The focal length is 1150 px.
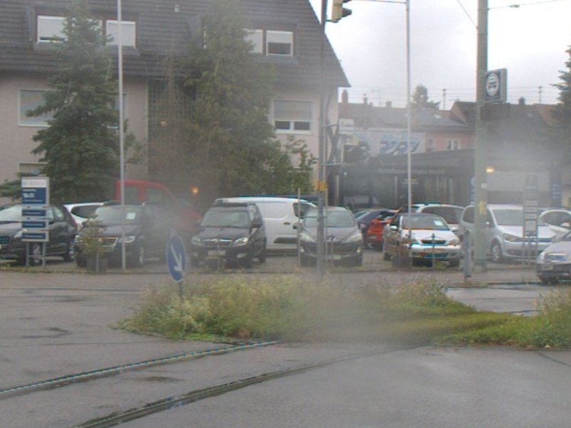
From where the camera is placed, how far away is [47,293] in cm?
2046

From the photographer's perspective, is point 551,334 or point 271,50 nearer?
point 551,334

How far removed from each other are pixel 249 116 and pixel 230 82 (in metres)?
1.54

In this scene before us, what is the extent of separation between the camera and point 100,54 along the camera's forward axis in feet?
138

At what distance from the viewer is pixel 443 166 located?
53209mm

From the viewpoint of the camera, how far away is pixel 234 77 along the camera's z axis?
46.3 metres

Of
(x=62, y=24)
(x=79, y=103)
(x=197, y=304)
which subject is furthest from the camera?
(x=62, y=24)

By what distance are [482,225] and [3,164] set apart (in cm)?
2257

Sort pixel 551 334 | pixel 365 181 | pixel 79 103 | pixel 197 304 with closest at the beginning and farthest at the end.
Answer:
pixel 551 334 → pixel 197 304 → pixel 79 103 → pixel 365 181

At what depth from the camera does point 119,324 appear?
14709 millimetres

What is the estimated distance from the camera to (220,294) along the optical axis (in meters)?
14.8

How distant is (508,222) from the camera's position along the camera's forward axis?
34.5 m

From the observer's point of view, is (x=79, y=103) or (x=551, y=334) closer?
(x=551, y=334)

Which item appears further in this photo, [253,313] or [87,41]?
[87,41]

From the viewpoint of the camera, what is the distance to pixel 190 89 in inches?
1944

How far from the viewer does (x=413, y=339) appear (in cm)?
1349

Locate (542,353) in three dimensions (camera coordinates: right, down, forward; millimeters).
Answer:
(2843, 1485, 13175)

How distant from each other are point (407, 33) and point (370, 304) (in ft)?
52.8

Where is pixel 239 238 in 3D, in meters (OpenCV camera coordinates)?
(-1.17, 0.60, 29.63)

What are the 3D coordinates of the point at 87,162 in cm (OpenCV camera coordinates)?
(-725, -180, 4158)

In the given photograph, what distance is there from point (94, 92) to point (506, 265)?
17114 mm

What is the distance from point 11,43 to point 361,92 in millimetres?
25037

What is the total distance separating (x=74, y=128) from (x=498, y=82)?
58.2 ft
